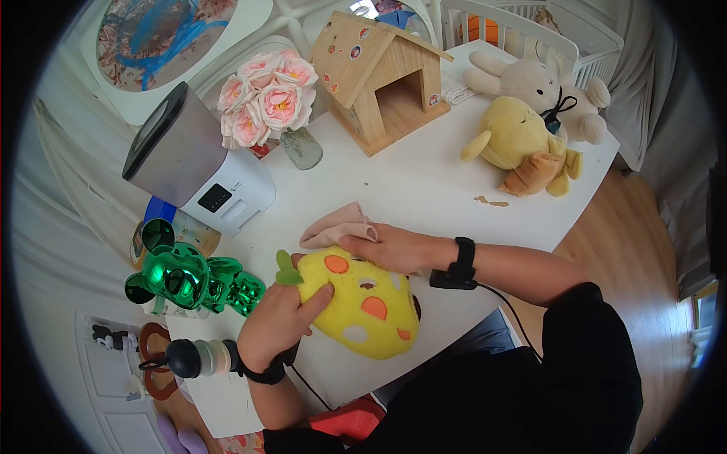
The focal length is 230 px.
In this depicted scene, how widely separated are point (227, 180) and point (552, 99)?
68.3 centimetres

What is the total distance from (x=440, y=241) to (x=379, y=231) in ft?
0.264

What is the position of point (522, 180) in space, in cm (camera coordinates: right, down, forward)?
(25.1, -6.9, 32.0)

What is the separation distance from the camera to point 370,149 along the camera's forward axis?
0.476 metres

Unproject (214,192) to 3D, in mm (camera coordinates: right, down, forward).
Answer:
(-300, -57, 375)

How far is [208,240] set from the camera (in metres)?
0.467

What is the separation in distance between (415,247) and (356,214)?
88mm

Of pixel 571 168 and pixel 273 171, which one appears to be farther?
pixel 273 171

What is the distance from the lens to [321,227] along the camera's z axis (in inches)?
12.91

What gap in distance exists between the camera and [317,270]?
0.855 ft

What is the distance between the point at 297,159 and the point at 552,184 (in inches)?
20.99

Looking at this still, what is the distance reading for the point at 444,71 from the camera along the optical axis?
0.522 meters

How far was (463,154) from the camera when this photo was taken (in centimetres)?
34.8

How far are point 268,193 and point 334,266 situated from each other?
30.5cm

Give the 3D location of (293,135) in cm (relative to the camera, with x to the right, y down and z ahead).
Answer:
(-14.8, -16.9, 41.7)

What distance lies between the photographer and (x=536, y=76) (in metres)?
0.319

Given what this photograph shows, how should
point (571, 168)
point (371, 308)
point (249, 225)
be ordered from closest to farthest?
point (371, 308), point (571, 168), point (249, 225)

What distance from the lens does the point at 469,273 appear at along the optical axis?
273mm

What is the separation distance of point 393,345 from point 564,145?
436 mm

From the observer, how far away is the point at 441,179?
1.406 feet

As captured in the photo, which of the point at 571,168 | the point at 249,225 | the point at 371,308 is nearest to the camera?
the point at 371,308
